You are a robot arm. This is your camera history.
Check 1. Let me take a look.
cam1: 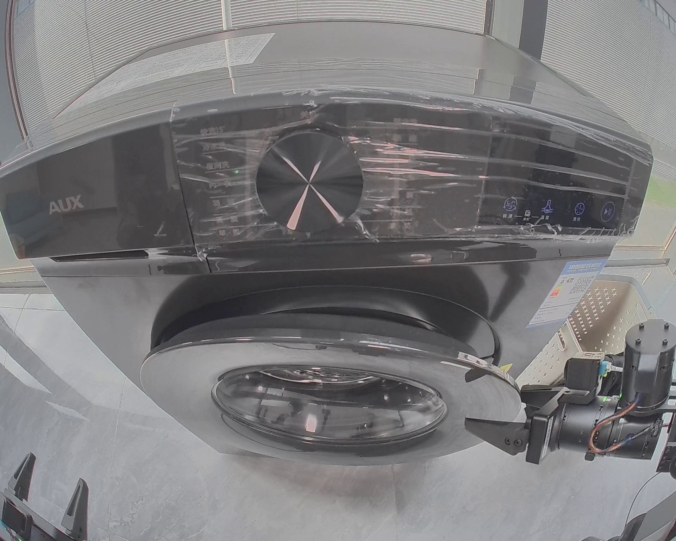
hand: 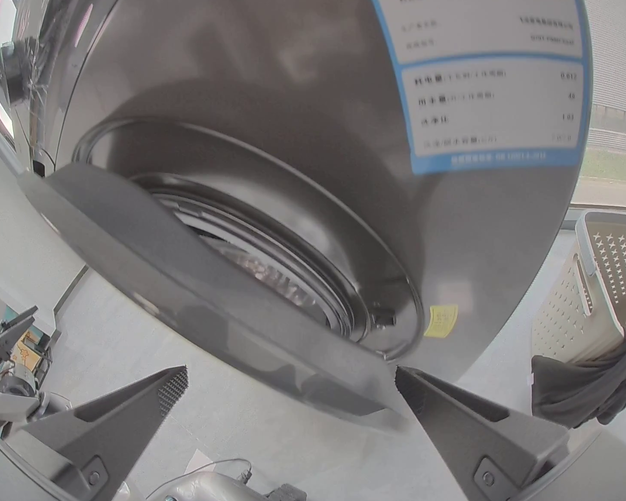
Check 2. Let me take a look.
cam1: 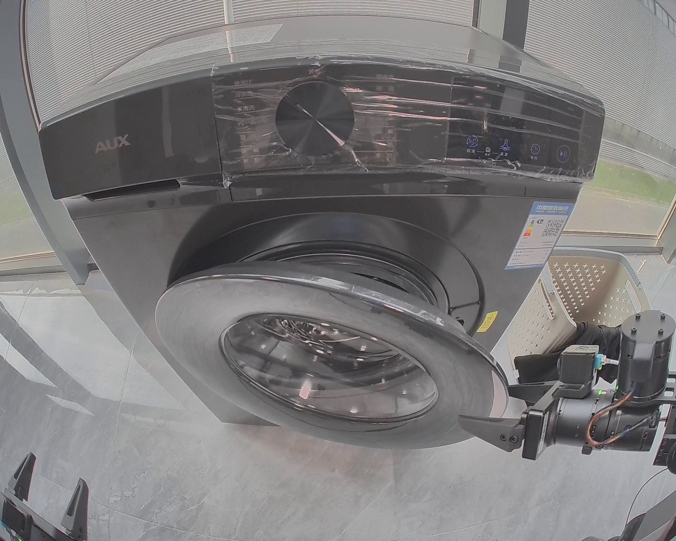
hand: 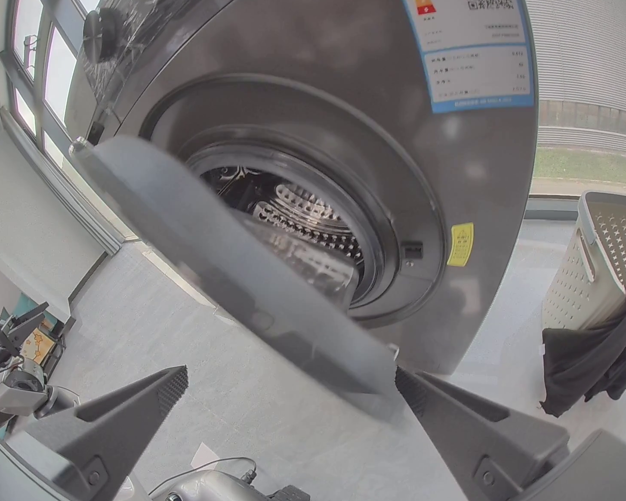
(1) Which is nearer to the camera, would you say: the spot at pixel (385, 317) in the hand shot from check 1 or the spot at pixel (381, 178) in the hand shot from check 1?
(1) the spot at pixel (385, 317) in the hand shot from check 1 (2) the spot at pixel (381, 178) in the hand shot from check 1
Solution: 2
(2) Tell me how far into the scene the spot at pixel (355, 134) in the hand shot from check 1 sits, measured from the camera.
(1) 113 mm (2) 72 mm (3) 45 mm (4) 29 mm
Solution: 2
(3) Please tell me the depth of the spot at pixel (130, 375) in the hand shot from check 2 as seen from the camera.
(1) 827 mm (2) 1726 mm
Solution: 1
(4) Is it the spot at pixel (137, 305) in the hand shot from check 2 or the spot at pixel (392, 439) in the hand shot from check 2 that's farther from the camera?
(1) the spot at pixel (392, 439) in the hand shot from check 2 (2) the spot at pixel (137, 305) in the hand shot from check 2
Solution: 2
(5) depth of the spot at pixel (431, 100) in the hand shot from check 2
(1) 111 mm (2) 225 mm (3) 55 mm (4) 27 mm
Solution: 1
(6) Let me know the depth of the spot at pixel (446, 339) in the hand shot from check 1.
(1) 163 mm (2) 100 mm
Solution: 1
